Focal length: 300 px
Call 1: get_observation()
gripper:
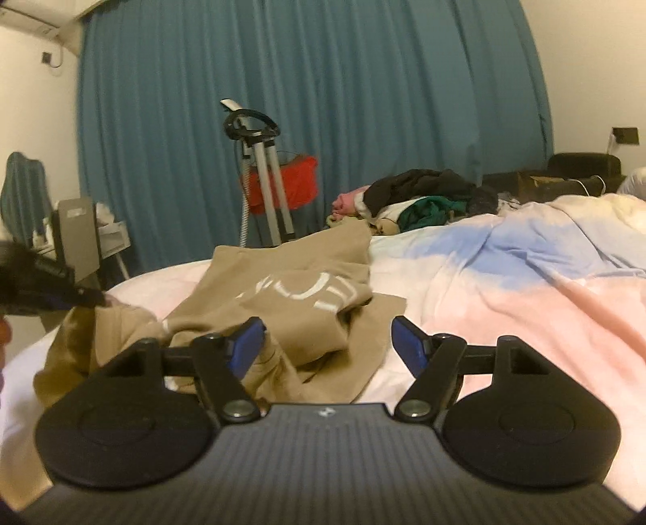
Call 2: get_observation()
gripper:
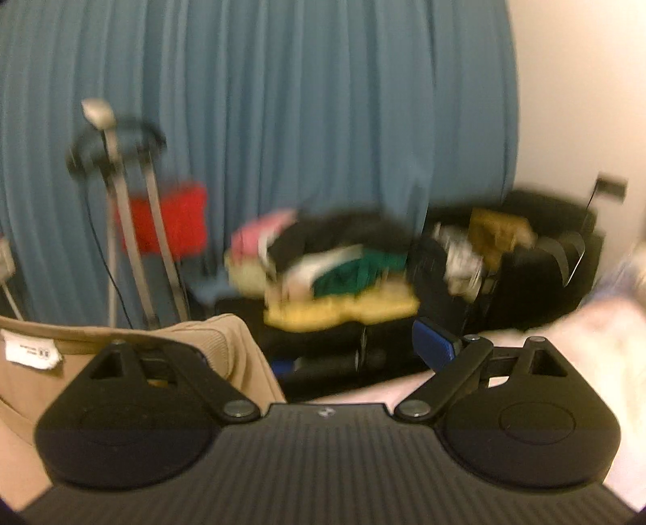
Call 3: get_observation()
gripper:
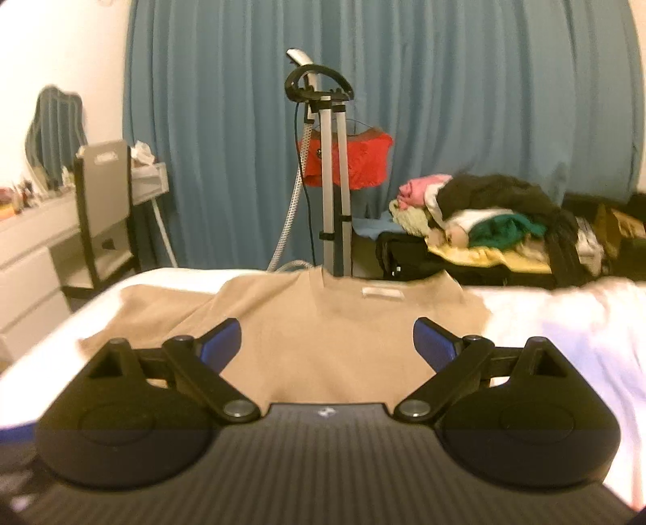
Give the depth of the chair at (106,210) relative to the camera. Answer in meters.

I'd say 1.02 m.

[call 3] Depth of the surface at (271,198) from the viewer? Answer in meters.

Approximately 1.52 m.

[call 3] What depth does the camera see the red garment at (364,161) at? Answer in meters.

0.99 m, roughly.

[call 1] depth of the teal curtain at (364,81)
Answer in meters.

It's roughly 1.36 m from the lens.

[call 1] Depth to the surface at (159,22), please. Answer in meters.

Maybe 1.24 m.

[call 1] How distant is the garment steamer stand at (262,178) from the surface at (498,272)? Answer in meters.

The distance is about 0.84 m.

